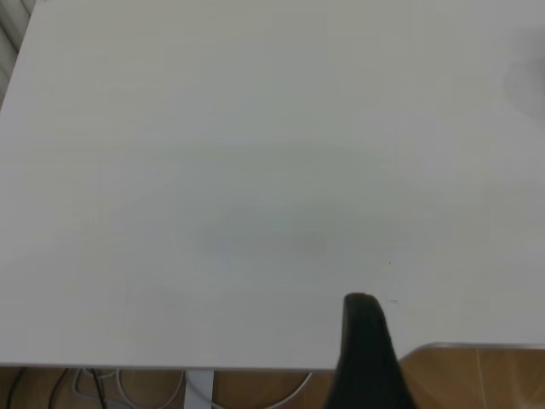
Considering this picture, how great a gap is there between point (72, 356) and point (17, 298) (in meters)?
0.081

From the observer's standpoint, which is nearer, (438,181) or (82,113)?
(438,181)

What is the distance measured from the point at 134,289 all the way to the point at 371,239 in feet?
0.759

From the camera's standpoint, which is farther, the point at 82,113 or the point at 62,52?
the point at 62,52

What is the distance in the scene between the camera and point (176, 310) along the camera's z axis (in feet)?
1.583

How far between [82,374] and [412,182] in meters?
1.023

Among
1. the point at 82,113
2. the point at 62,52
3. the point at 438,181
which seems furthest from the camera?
the point at 62,52

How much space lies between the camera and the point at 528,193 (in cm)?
52.8

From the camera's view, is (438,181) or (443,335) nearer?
(443,335)

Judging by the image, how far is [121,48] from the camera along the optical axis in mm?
624

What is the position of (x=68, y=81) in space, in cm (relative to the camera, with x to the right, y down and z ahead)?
(-24.0, -14.9, 60.4)

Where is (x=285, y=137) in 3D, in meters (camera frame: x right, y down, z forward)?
(0.008, -0.079, 0.564)

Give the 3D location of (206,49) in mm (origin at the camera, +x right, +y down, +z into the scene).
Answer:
(-85, -191, 621)

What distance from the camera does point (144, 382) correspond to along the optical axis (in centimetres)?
121.6

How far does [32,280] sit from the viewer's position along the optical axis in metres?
0.498

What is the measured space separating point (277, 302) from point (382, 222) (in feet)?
0.434

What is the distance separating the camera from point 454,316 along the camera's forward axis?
474mm

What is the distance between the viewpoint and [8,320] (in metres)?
0.482

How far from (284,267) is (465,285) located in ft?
0.551

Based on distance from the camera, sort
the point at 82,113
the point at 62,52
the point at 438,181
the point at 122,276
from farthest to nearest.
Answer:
1. the point at 62,52
2. the point at 82,113
3. the point at 438,181
4. the point at 122,276

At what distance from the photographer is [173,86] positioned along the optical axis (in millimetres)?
598

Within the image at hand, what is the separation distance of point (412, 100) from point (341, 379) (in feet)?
1.745

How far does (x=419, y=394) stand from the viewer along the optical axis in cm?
106.6
